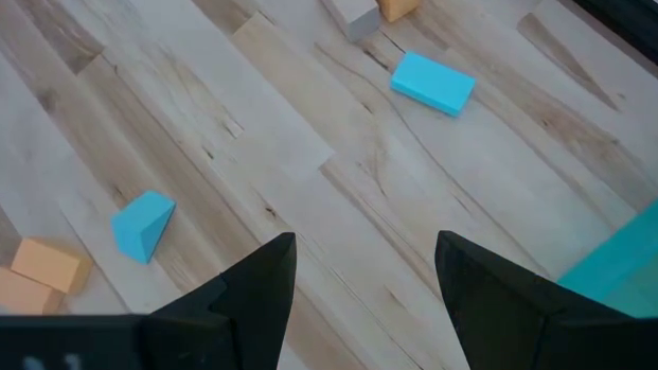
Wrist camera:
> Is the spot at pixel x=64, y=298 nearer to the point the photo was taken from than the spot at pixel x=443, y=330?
nope
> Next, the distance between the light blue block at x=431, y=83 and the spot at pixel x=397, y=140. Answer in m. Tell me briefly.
Looks like 0.052 metres.
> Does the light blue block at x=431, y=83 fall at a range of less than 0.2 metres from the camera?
nope
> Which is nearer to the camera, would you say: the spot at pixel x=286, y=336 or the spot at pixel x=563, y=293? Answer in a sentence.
The spot at pixel x=563, y=293 sits closer.
